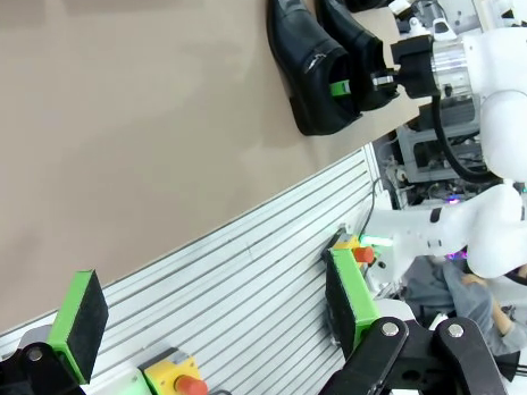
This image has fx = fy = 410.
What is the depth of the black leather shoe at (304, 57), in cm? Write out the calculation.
Physical size ≈ 10.4 cm
Endpoints: (279, 66), (339, 45)
Apparent size = sqrt((339 - 279)^2 + (66 - 45)^2) = 64 px
Depth = focal length * physical size / apparent size = 410 * 10.4 / 64 = 66.6 cm
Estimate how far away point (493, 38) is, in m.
0.467
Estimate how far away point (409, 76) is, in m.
0.551
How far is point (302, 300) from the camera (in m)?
0.836
